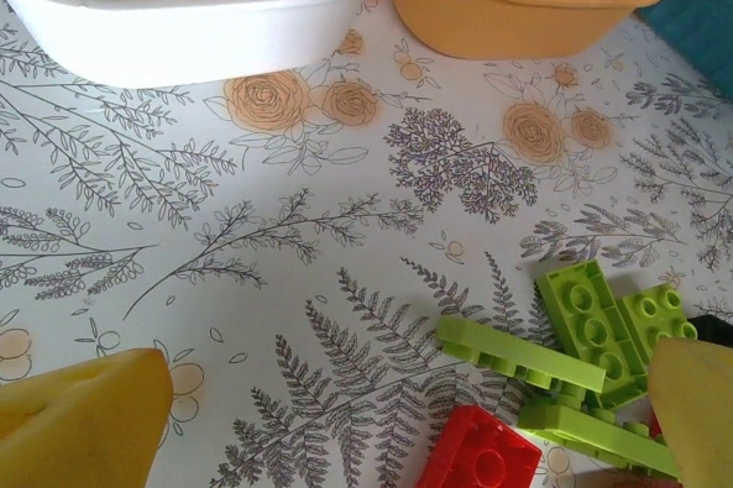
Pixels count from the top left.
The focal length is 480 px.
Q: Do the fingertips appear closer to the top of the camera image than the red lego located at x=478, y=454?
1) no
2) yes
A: 2)
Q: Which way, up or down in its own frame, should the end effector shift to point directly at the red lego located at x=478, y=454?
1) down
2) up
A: 1)
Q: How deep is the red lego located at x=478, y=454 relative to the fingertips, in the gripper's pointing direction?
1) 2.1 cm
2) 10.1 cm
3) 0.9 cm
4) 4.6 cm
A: 4)
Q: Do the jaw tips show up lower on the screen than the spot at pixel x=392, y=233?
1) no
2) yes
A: 2)
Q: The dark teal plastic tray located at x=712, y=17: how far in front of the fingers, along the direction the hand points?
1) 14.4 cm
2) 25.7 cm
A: 2)
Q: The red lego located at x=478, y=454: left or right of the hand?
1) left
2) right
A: 2)
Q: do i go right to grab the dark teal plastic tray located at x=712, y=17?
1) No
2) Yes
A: 2)
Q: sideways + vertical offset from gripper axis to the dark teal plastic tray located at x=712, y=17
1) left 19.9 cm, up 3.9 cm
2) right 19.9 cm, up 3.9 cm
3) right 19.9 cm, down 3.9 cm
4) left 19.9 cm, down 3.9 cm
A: 2)
